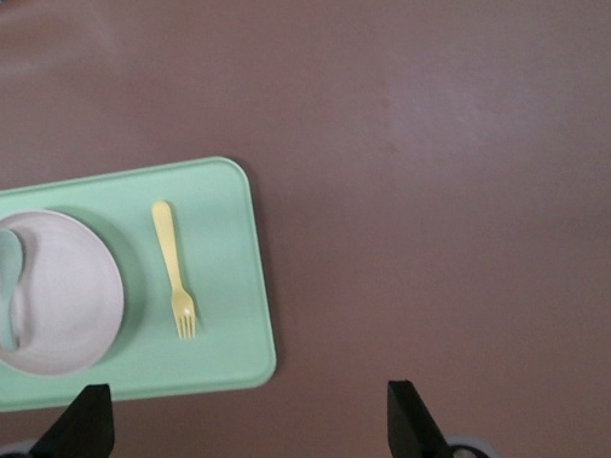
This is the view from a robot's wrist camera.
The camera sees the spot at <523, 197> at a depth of 50.7 cm.
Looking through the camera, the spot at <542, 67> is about 48.7 cm away.
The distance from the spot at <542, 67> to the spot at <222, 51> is 33.5 cm.
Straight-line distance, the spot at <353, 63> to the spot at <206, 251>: 26.1 cm.
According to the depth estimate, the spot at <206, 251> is 52.6 cm from the camera.
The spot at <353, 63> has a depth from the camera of 49.3 cm.
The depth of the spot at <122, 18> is 49.5 cm.
